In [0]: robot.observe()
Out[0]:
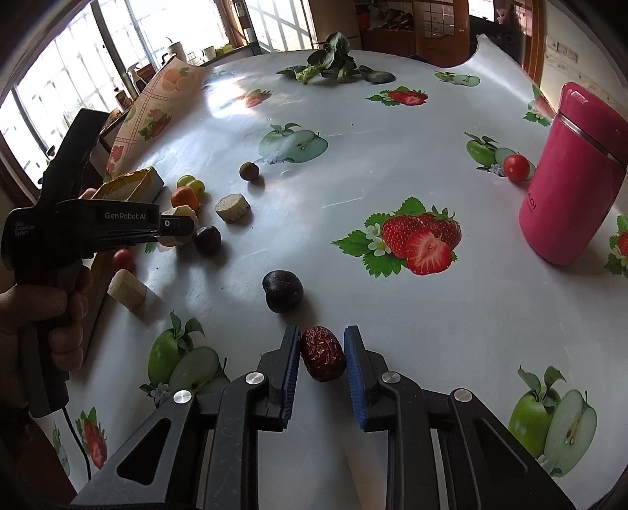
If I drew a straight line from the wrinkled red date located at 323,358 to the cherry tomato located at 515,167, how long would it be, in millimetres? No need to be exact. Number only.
242
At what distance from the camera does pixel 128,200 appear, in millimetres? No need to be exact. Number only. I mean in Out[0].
240
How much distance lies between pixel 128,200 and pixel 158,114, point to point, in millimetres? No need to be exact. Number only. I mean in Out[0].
333
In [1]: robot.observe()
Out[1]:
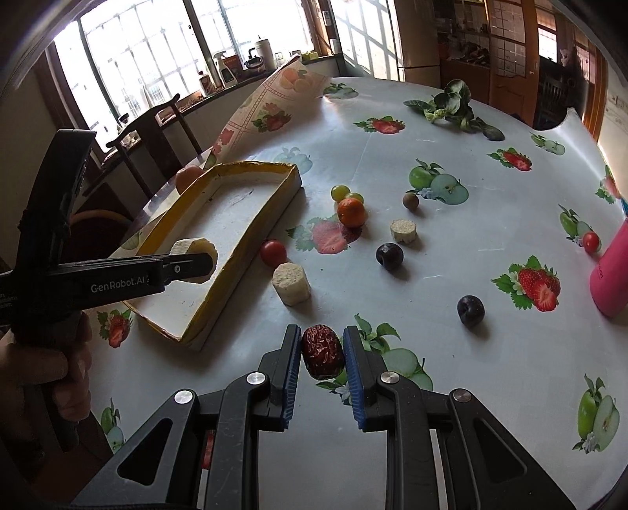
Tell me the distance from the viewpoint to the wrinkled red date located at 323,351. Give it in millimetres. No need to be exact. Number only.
113
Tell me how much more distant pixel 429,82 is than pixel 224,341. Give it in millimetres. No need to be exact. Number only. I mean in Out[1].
993
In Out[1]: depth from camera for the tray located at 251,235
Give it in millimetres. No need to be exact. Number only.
277
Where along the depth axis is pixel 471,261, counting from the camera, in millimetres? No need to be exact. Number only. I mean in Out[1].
224
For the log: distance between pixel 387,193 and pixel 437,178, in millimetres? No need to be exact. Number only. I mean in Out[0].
55
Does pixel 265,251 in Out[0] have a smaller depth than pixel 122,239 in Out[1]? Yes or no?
yes
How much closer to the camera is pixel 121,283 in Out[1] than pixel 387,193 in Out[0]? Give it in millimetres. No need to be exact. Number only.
105
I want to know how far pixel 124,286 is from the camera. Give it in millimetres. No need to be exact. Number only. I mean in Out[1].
93
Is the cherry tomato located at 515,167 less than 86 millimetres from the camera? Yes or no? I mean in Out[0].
no
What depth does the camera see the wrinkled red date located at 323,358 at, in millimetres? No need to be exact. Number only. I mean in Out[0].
113
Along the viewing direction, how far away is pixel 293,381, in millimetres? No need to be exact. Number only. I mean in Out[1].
84
